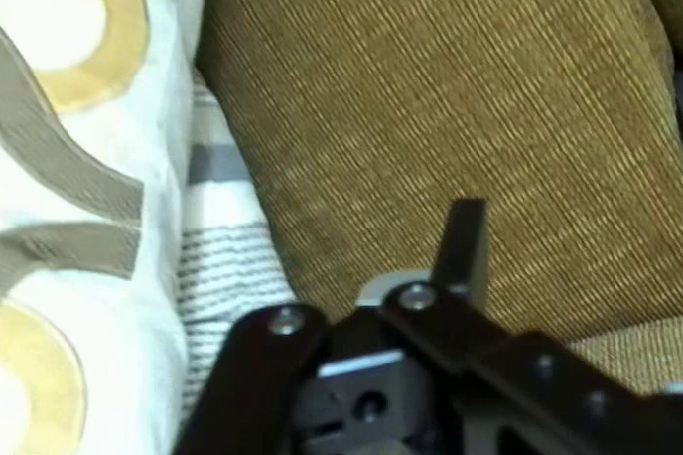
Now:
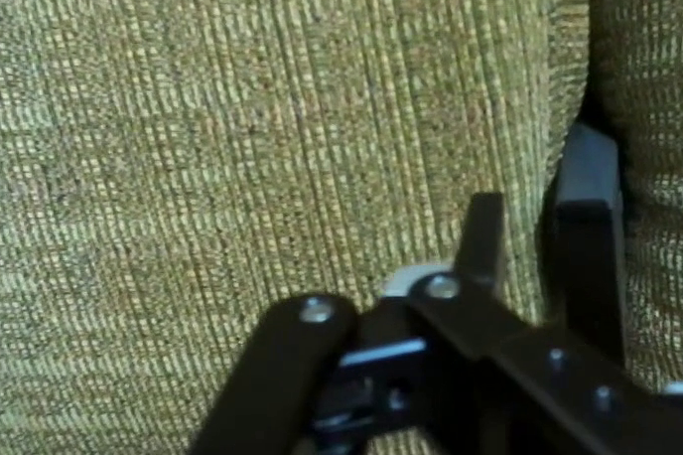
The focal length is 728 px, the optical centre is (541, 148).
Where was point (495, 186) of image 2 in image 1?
[649, 128]
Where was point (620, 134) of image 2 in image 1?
out of view
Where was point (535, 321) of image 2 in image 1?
out of view
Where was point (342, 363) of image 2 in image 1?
on the gripper
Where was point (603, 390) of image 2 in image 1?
on the gripper
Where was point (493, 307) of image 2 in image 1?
on the gripper
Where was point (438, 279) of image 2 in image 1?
on the gripper
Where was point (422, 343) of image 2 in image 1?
on the gripper
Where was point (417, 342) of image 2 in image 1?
on the gripper
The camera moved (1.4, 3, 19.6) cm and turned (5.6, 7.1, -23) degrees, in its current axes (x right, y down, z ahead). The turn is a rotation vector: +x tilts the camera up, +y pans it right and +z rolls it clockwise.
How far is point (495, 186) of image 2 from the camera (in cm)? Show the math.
Match in image 1: (649, 128)
Lens distortion: small
With the camera's turn undone = (649, 128) rotated by (-5.6, -7.1, 23) degrees = (546, 223)
Parallax in x = 546 − 495 = 51 px
Pixels from centre = 546 − 541 = 5 px
Depth = (focal length × move right − pixels from centre × move ahead) ÷ parallax = (728 × 1.4 − 5 × 19.6) ÷ 51 = (1019.2 − 98) ÷ 51 = 921.2 ÷ 51 = 18.1 cm
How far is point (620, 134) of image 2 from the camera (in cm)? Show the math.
Match in image 1: out of view, so can't triangulate
Depth by eye ≈ 24.5 cm
